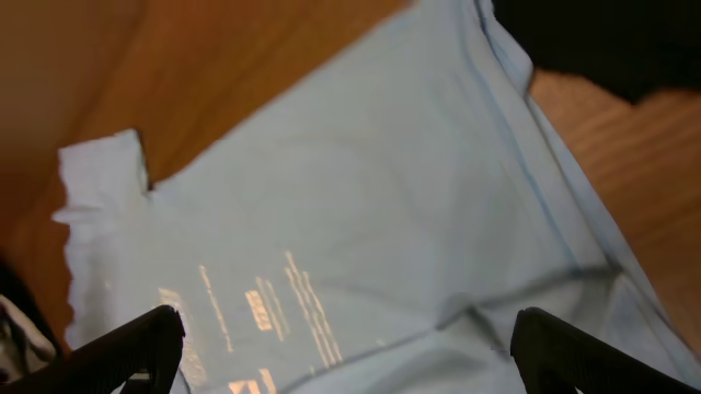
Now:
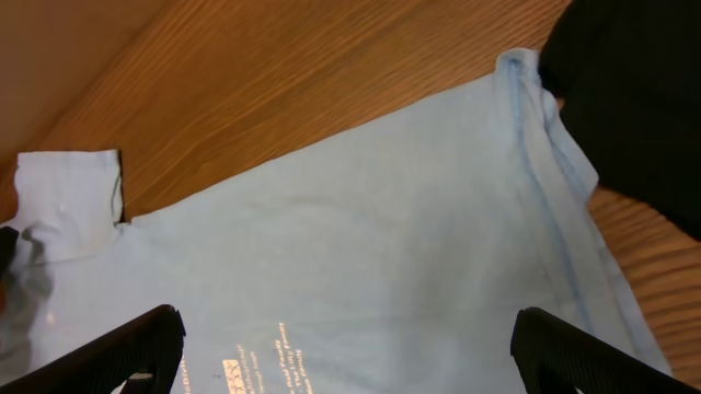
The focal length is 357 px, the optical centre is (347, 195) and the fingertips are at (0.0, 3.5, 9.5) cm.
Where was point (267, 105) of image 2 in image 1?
[254, 62]
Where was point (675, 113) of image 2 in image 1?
out of view
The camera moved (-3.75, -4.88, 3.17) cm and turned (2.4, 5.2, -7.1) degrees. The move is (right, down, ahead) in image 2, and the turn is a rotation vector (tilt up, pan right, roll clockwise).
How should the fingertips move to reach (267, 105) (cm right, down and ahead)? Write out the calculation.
In image 1: (254, 62)
Lens distortion: small
With the camera's turn undone = (254, 62) rotated by (-2.4, -5.2, 7.1) degrees = (237, 63)
Disparity in y = 63 - 105 = -42 px
Pixels from centre = 63 - 195 = -132 px
Depth = (focal length × move down - pixels from centre × move ahead) / disparity = (357 × (-4.88) - (-132) × 3.17) / (-42) = (-1742.16 - (-418.44)) / (-42) = -1323.72 / (-42) = 31.5 cm
Right of the camera = (x - centre x) × depth / focal length = (267 - 347) × 31.5 / 357 = -7.1 cm
Down from the camera = (y - centre y) × depth / focal length = (105 - 195) × 31.5 / 357 = -7.9 cm
Offset = (right, down, depth) - fingertips = (-7.1, -7.9, 31.5) - (0.0, 3.5, 9.5) = (-7.1, -11.4, 22.0) cm
Between the fingers? no
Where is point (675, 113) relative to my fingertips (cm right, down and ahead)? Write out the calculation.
In image 1: out of view, so can't triangulate
Estimated depth ≈ 18.8 cm
Right of the camera ≈ 17.5 cm
Down from the camera ≈ -4.4 cm
Offset = (right, down, depth) - fingertips = (17.5, -4.4, 18.8) - (0.0, 3.5, 9.5) = (17.5, -7.9, 9.3) cm
Between the fingers? no
